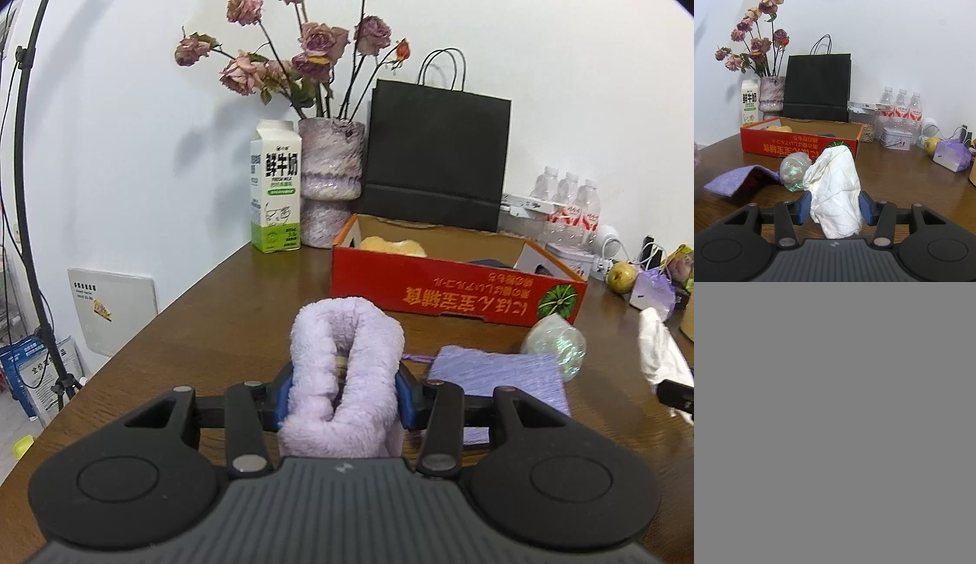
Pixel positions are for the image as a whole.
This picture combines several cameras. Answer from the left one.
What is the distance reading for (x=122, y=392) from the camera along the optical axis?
20.8cm

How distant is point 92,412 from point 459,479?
0.842ft

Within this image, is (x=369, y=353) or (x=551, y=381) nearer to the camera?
(x=369, y=353)

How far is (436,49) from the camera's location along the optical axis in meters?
0.526

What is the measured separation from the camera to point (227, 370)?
256 mm

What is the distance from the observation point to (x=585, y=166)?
57.3 centimetres

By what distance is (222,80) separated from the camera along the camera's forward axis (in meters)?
0.398

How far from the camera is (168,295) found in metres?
0.810

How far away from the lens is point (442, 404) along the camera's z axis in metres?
0.089

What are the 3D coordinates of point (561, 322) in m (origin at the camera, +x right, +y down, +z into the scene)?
(0.198, 0.031, 0.248)

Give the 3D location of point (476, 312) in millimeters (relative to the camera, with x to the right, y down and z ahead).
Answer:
(155, 28, 362)

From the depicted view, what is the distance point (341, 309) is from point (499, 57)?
711mm

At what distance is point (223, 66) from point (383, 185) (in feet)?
1.556

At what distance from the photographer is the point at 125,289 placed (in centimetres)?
80.5

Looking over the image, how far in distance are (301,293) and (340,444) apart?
12.66 inches

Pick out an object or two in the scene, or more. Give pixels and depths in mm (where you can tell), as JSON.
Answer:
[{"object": "iridescent clear ball", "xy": [555, 345]}, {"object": "wooden table", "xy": [208, 330], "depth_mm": 310}, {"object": "fluffy lilac scrunchie", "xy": [345, 369]}, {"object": "lilac fabric pouch", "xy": [495, 376], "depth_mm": 201}, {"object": "red cardboard box", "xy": [456, 295], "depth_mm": 356}]

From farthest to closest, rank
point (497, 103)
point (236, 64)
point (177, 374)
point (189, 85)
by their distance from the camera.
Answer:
point (189, 85)
point (497, 103)
point (236, 64)
point (177, 374)

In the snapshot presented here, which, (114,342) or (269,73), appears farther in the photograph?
(114,342)
